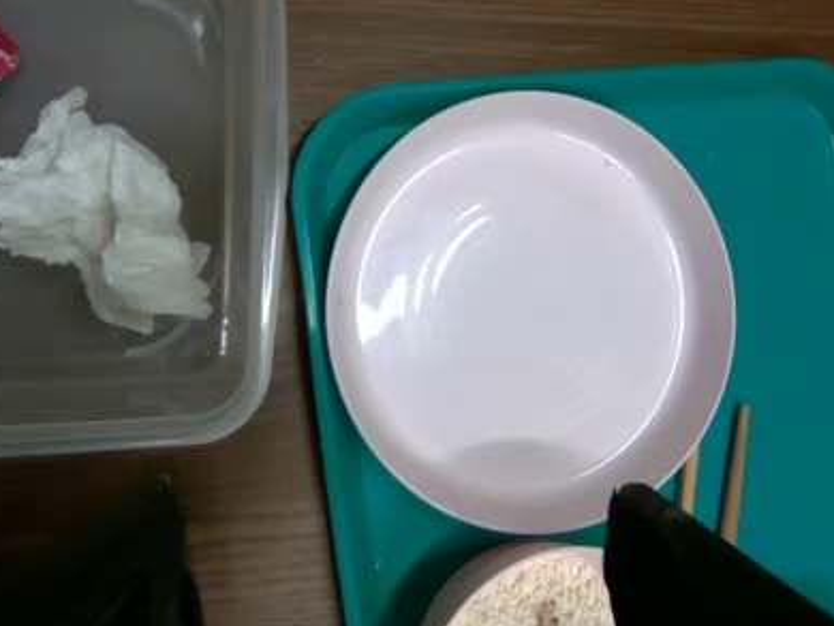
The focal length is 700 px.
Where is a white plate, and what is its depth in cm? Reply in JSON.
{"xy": [531, 304], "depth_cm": 30.9}
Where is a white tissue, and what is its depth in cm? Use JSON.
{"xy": [75, 206], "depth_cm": 23.5}
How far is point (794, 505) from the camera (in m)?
0.34
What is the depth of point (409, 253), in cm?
29.6
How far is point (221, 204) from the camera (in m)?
0.28
